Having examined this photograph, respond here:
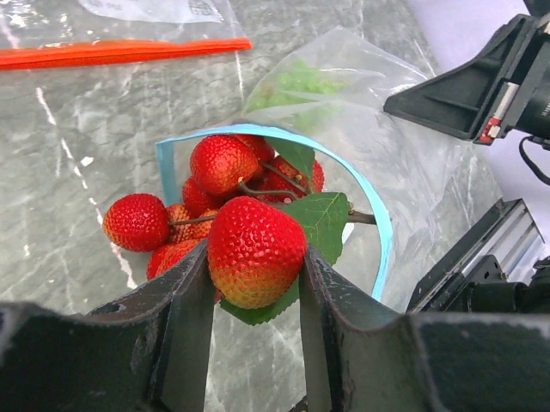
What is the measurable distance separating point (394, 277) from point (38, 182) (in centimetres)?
35.6

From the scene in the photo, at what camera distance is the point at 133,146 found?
270mm

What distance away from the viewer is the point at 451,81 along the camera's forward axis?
0.944 feet

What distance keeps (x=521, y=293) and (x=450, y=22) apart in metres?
0.478

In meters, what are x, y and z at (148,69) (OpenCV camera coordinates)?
(-0.111, -0.122, 0.294)

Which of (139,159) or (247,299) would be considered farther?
(139,159)

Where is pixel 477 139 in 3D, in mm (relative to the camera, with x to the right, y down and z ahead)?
(173, -59, 284)

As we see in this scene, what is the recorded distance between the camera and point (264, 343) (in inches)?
11.25

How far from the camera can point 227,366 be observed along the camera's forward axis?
0.264m

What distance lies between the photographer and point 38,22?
10.06 inches

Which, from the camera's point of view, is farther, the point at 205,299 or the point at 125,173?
the point at 125,173

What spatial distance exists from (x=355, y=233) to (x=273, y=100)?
16.6 cm

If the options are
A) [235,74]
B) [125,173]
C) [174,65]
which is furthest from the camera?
[235,74]

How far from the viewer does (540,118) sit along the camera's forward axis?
10.67 inches

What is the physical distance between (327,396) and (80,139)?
25.4 centimetres

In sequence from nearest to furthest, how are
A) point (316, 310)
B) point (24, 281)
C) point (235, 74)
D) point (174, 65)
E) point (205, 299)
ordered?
point (316, 310)
point (205, 299)
point (24, 281)
point (174, 65)
point (235, 74)

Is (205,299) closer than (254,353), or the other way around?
(205,299)

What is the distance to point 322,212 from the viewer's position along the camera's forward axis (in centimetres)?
16.3

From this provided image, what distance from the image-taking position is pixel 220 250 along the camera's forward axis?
11.7cm

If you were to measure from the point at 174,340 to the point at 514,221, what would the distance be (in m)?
0.668

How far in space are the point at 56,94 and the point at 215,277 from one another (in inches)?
8.72

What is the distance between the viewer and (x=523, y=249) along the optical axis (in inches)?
22.40

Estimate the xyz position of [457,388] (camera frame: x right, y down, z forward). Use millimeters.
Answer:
(19, 18, 34)
